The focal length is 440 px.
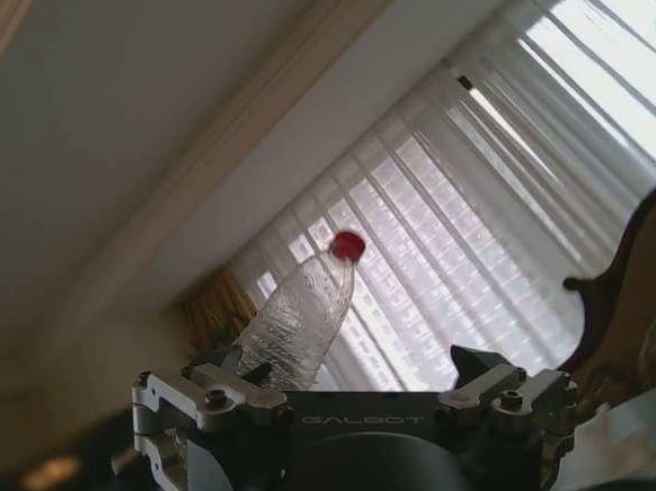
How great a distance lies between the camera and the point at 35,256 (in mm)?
2312

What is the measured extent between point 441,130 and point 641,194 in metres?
1.070

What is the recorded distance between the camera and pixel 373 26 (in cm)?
189.8

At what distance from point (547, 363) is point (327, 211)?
1.562m

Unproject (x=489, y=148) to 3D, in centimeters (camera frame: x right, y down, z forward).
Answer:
(90.5, -54.6, 247.3)

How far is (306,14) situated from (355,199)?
118.2 cm

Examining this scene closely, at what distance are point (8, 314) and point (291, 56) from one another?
2.230 meters

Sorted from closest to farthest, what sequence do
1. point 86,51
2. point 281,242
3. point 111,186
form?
point 86,51 < point 111,186 < point 281,242

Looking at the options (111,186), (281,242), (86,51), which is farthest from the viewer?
(281,242)

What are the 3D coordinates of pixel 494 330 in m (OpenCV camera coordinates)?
(0.900, 0.462, 2.381)

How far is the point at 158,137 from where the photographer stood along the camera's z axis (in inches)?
82.54

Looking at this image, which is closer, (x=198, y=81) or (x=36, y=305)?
(x=198, y=81)

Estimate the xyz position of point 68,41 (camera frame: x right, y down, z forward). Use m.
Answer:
(-0.885, -0.698, 1.494)

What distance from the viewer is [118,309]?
2763mm

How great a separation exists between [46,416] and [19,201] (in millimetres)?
1440

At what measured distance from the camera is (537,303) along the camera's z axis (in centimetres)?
228.9

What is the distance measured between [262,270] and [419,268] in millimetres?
1169

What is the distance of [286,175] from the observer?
2.580m

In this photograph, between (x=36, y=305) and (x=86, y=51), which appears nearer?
(x=86, y=51)

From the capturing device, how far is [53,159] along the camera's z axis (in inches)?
73.41

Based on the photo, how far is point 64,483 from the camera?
2056mm

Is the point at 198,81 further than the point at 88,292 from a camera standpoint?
No

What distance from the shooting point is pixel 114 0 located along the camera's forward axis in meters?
1.464
